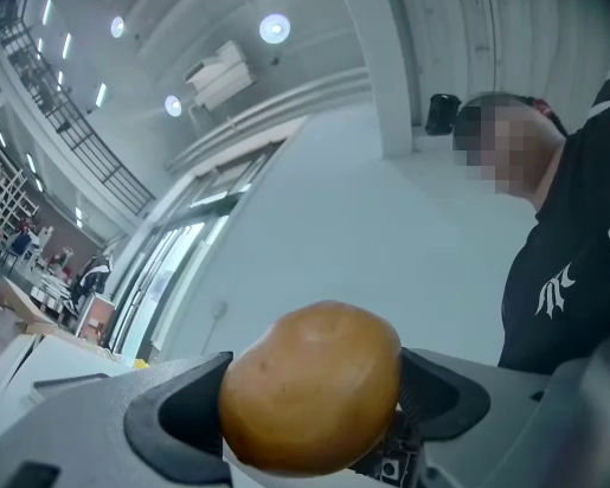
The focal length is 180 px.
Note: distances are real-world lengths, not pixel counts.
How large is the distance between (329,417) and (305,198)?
118.9 cm

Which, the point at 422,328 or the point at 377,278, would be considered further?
the point at 377,278

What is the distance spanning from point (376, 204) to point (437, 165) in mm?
547

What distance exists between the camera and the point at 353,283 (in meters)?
0.679

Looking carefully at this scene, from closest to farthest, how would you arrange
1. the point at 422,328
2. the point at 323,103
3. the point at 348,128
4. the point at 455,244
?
the point at 422,328
the point at 455,244
the point at 348,128
the point at 323,103

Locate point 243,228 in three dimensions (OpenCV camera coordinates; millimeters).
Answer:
(-440, -119, 1248)

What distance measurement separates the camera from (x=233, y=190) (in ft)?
8.812

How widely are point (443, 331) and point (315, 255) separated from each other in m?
0.603

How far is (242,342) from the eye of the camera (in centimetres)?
68.4

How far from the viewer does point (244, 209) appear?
4.679ft

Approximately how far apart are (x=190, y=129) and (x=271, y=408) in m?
6.147

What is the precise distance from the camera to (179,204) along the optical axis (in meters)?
3.841

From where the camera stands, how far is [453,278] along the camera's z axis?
0.532 meters

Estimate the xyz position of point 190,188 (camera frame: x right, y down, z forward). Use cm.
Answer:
(-305.6, -152.5, 426.9)

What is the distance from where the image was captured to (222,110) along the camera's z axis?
3622 mm

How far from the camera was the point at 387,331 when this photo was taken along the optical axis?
8.8 cm

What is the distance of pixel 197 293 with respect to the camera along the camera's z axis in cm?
100.5

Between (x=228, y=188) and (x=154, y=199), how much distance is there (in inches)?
124.20

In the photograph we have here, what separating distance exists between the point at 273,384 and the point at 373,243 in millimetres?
769

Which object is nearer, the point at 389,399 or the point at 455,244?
the point at 389,399

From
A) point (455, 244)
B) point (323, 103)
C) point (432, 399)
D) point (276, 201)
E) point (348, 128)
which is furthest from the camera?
point (323, 103)

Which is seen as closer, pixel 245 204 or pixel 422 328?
pixel 422 328

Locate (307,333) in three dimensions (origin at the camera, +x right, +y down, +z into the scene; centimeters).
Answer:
(0.1, 4.3, 7.9)
